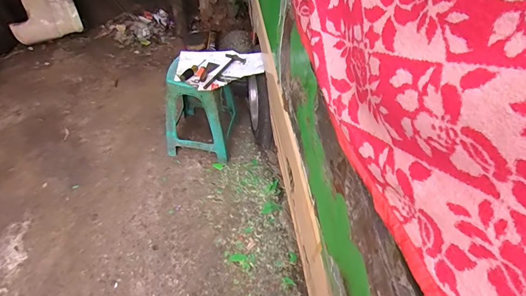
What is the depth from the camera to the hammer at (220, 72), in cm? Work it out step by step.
Edges: (203, 87), (245, 59)
Physical span across the view ≈ 23.0 cm
Span in pixels = √((245 − 203)² + (87 − 59)²) = 50 px
Focal length ≈ 330 px
Depth = focal length × physical span ÷ span in pixels = 330 × 23.0 ÷ 50 = 151.8 cm
